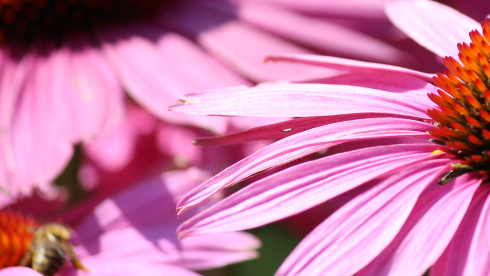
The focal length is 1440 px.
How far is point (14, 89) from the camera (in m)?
0.256
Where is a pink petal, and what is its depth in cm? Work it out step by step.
Pixel: (300, 102)
Edge pixels: (178, 102), (428, 102)
Size in the image = 428 - 178 = 250 px
Real size ≈ 3.8 cm
Depth = focal length × real size / size in the image = 1440 × 3.8 / 250 = 21.9 cm
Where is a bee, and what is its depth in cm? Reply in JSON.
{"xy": [51, 250], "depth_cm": 22.0}
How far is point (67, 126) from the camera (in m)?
0.247
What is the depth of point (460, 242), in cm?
20.1
